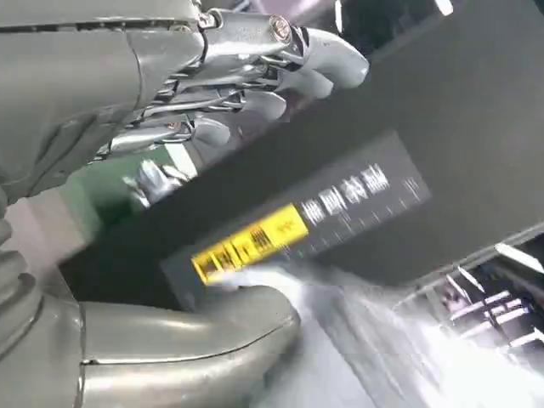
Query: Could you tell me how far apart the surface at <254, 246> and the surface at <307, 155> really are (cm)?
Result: The direct distance between the surface at <254, 246> and the surface at <307, 155> works out to 8 cm.
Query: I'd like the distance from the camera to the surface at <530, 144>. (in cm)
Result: From where the picture was taken, the surface at <530, 144> is about 25 cm away.
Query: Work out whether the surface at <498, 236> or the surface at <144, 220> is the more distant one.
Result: Of the pair the surface at <498, 236> and the surface at <144, 220>, the one farther out is the surface at <144, 220>.
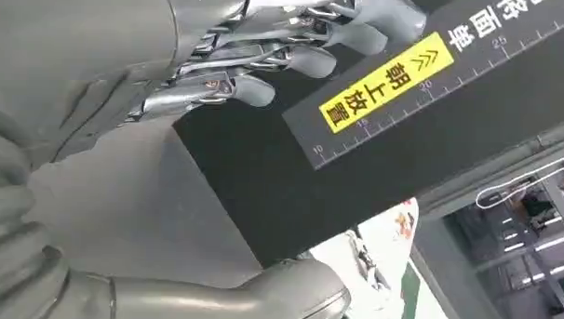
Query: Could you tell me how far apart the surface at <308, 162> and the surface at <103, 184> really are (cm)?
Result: The direct distance between the surface at <308, 162> and the surface at <103, 184> works out to 15 cm.
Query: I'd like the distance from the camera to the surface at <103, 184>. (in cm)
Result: From where the picture was taken, the surface at <103, 184> is about 28 cm away.
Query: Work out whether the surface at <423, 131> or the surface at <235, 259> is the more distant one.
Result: Of the pair the surface at <423, 131> and the surface at <235, 259>, the one farther out is the surface at <235, 259>.
